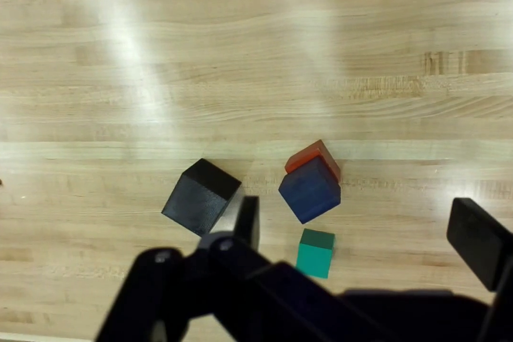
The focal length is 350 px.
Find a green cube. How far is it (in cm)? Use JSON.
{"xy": [315, 251], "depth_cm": 45.8}
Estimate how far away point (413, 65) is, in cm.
41.6
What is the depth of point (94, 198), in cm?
54.0
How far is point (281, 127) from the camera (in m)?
0.462
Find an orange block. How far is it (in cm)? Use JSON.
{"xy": [315, 151], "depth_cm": 41.7}
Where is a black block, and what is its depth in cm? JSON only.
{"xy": [205, 189], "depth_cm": 42.7}
